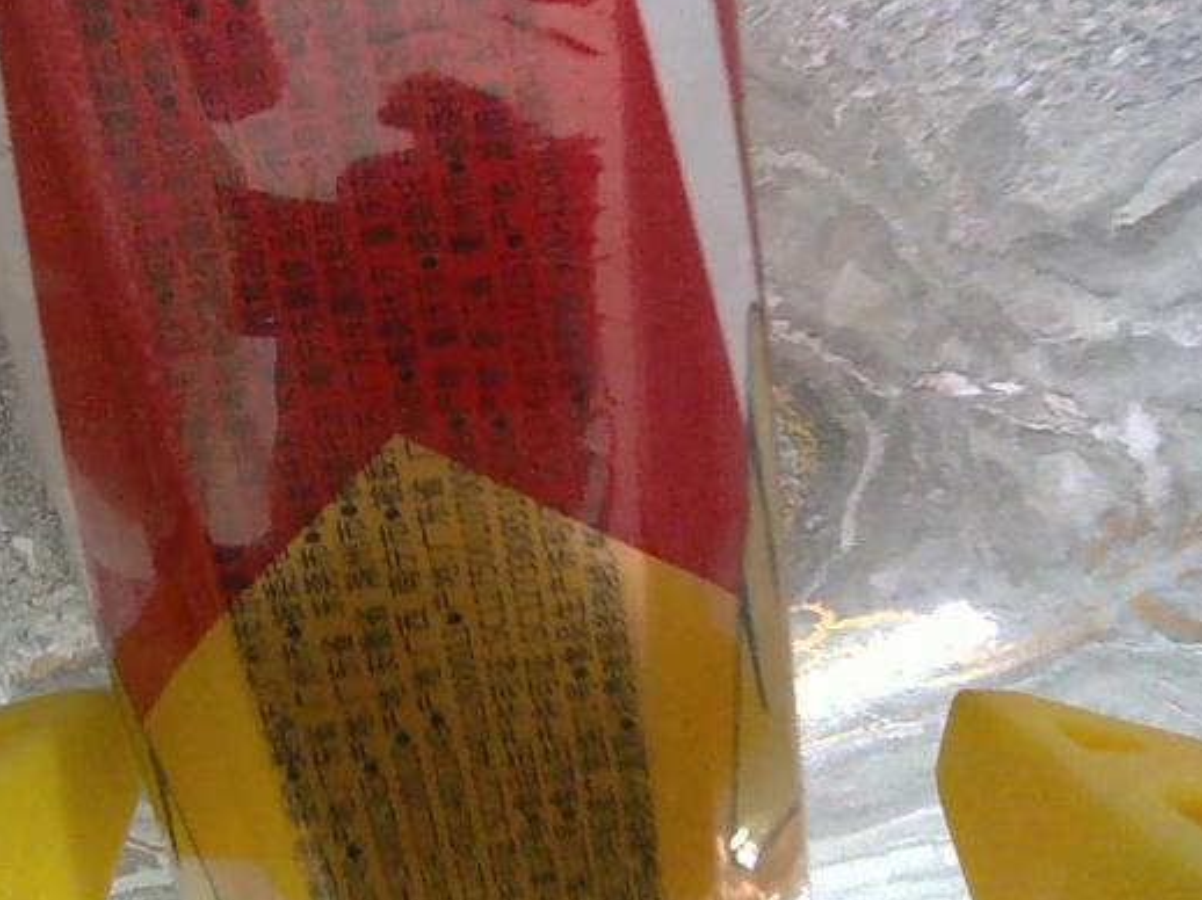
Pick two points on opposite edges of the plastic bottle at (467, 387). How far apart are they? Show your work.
Physical size ≈ 5.9 cm
Edge pixels: (35, 426), (758, 361)
Size in the image = √((758 − 35)² + (426 − 361)²) = 726 px
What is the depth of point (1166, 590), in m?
0.144
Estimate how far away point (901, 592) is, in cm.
14.0
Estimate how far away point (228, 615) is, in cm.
6.7
